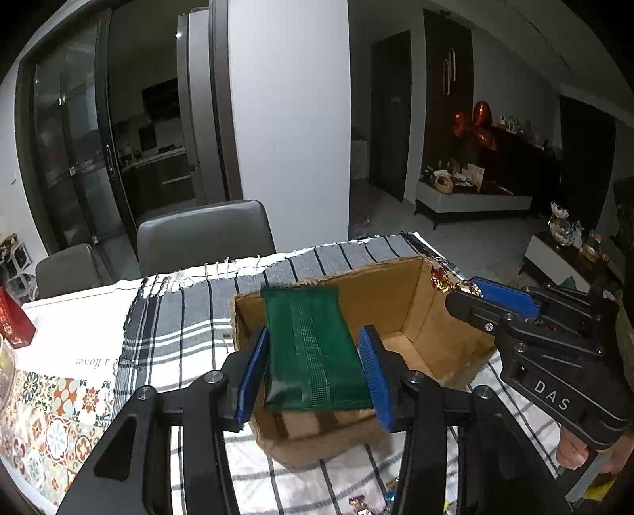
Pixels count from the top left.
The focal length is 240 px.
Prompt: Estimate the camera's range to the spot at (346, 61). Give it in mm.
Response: It's about 879 millimetres away.

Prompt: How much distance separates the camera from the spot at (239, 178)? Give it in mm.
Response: Around 1148 millimetres.

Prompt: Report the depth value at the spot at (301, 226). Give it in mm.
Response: It's about 1405 millimetres away.

